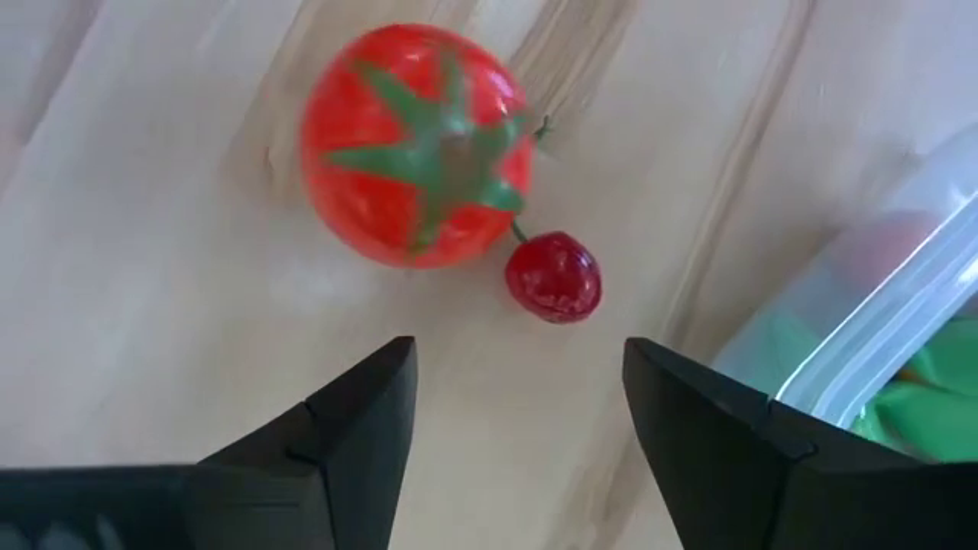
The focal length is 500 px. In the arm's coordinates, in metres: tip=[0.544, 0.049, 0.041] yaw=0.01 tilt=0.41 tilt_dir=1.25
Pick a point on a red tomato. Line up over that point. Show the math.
Red tomato: pixel (416, 145)
Spot straight below the gripper: (501, 337)
Gap right in the image ≈ -0.026 m
Gap up in the image ≈ 0.043 m
Image right, in the arm's axes = (cos(yaw), sin(yaw)) = (cos(0.01), sin(0.01)) = (1.000, 0.010)
Image up, in the arm's axes = (-sin(yaw), cos(yaw)) = (-0.010, 1.000)
Move = gap right × image right + gap up × image up = -0.026 × (1.000, 0.010) + 0.043 × (-0.010, 1.000) = (-0.026, 0.043) m
Goal = tip + move = (0.544, 0.049) + (-0.026, 0.043) = (0.518, 0.092) m
Distance to move = √((-0.026)² + 0.043²) = 0.050 m
Lined up before moving (within 0.02 m)? 0.050 ≥ 0.02, so no
